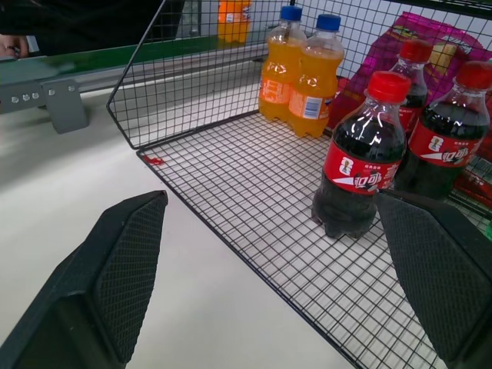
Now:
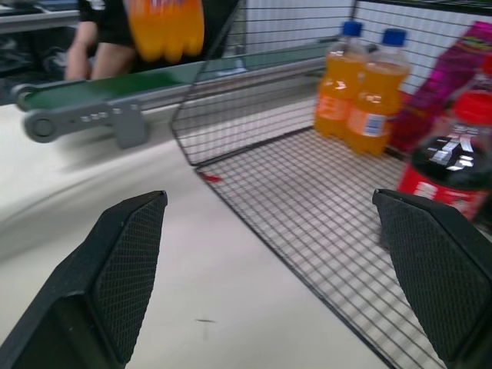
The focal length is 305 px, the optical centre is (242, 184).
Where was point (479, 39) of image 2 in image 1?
[406, 28]
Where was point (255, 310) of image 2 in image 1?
[193, 285]
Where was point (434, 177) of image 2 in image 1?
[354, 152]
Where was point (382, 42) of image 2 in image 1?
[318, 27]
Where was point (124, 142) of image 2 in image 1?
[62, 126]
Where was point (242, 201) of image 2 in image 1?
[184, 183]
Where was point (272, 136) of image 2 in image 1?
[218, 119]
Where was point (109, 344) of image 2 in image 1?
on the gripper
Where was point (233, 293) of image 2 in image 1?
[171, 270]
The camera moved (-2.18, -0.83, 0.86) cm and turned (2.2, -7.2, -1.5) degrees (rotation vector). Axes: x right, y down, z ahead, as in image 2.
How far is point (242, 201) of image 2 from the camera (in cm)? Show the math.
In image 1: (184, 183)
Lens distortion: small
With the camera's turn undone = (184, 183) rotated by (-2.2, 7.2, 1.5) degrees = (223, 194)
Shift in x = 223 - 242 = -19 px
Pixels from centre = 223 - 242 = -19 px
Depth = (focal length * move right - pixels from centre * move ahead) / shift = (305 * (-2.18) - (-19) * 0.86) / (-19) = (-664.9 - (-16.34)) / (-19) = -648.56 / (-19) = 34.1 cm
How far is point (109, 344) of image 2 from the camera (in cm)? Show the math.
In image 1: it moves with the camera, so can't triangulate
Depth ~ 6.2 cm
